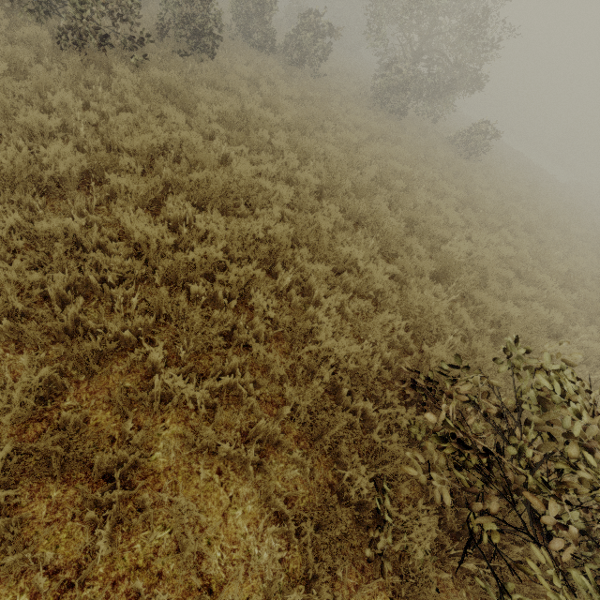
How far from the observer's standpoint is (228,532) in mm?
2732

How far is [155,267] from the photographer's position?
4.19 m

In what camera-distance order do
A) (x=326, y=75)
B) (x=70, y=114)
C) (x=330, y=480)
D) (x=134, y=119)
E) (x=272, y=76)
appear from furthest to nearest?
1. (x=326, y=75)
2. (x=272, y=76)
3. (x=134, y=119)
4. (x=70, y=114)
5. (x=330, y=480)

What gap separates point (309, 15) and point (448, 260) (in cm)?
1678

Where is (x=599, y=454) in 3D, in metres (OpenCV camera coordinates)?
(2.31, 1.19, 2.32)

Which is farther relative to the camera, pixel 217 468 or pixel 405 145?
pixel 405 145

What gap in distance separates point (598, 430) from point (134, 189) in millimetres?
6271

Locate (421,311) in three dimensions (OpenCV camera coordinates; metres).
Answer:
(2.30, 0.22, 5.69)

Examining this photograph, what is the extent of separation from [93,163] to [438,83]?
66.6ft

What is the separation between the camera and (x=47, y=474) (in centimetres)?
254

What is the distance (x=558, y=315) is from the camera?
7.43 meters

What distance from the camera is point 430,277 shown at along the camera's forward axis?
284 inches

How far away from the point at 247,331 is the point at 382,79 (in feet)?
62.7

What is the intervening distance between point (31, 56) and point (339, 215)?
24.7ft

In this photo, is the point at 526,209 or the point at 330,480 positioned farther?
the point at 526,209

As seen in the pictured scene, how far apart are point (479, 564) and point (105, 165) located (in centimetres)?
747

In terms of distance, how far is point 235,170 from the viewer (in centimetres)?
632

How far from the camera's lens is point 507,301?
24.1 feet

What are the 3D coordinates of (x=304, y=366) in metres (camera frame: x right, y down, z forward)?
(0.06, 0.92, 4.17)

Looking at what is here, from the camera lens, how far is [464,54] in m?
17.2

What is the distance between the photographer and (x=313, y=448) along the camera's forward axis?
3531 mm

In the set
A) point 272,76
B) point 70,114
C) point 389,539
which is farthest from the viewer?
point 272,76
